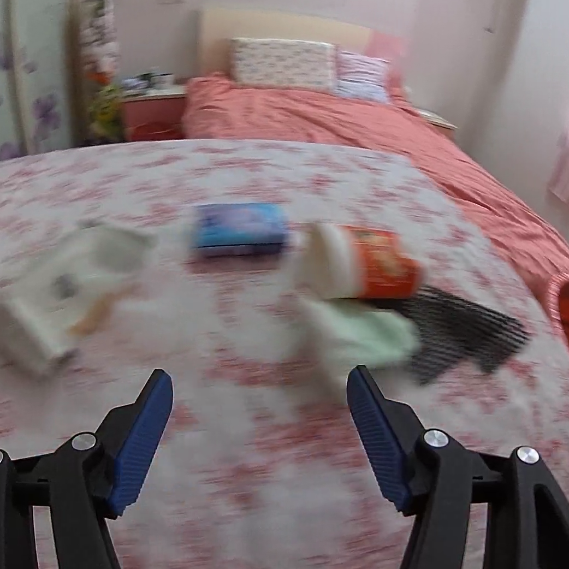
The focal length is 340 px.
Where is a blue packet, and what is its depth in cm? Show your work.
Position in the image: (238, 228)
Endpoints: (192, 231), (287, 227)
Span in pixels = sqrt((287 - 192)^2 + (231 - 227)^2) = 95 px
Real span: about 7.4 cm
Depth = focal length * real span / span in pixels = 340 * 7.4 / 95 = 26.5 cm
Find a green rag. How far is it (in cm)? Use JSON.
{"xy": [364, 335], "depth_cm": 18.1}
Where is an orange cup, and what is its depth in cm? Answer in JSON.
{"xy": [364, 266], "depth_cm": 20.7}
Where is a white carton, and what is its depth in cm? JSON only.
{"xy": [55, 299], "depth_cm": 18.6}
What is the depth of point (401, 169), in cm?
44.6
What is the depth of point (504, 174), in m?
2.328
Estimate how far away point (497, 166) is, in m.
2.383
